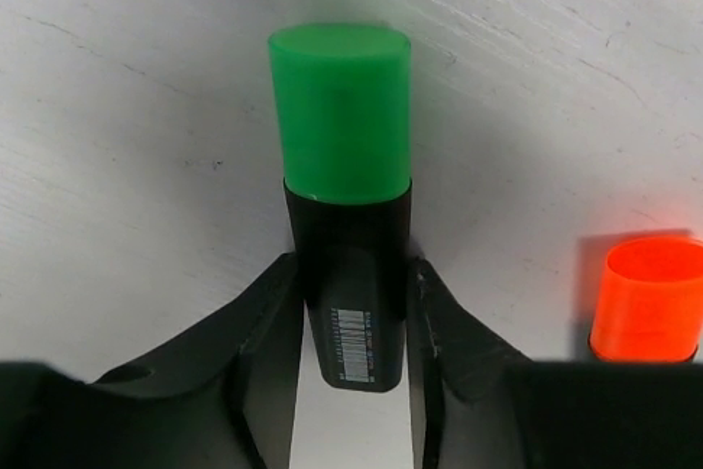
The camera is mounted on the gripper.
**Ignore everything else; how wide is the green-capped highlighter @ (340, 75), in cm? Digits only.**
2.7

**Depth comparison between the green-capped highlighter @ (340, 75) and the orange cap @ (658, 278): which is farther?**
orange cap

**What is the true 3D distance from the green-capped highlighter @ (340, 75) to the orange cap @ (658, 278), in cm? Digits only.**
8.7

